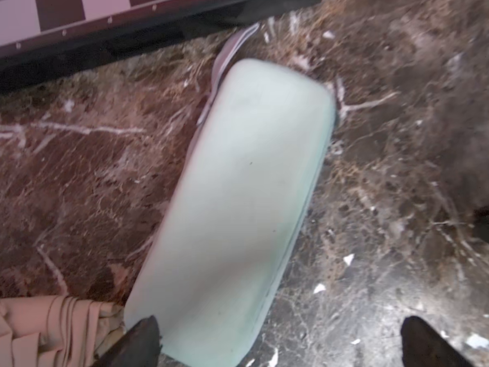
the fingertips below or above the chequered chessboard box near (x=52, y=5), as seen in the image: below
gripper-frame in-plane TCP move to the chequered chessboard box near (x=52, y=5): 16.1 centimeters to the left; 10.0 centimeters up
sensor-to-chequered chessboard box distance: 19.7 centimeters
